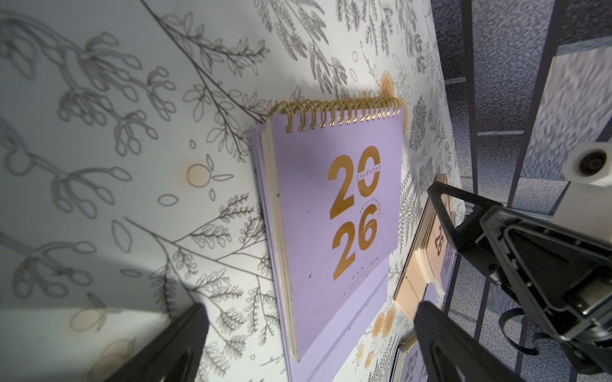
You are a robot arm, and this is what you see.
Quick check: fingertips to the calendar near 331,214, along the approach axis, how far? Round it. Roughly 0.05 m ahead of the tips.
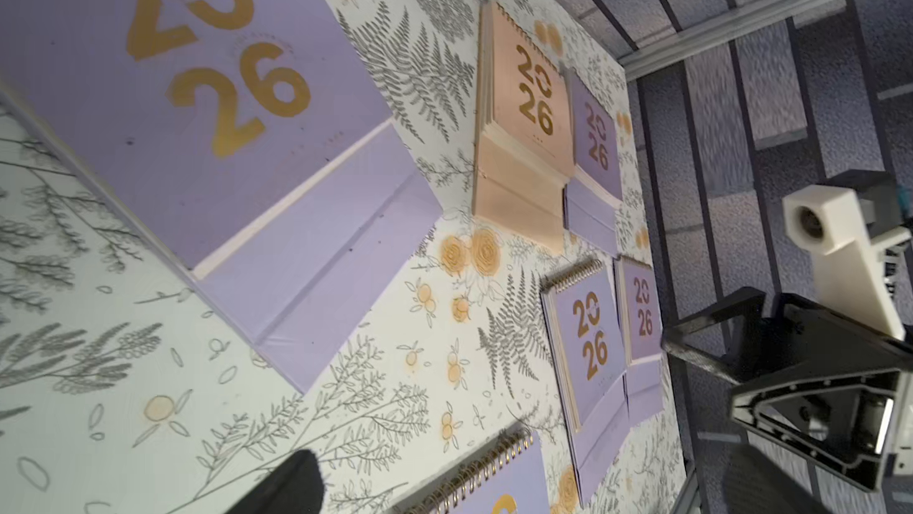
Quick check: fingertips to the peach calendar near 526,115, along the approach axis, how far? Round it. Roughly 0.37 m ahead of the tips.
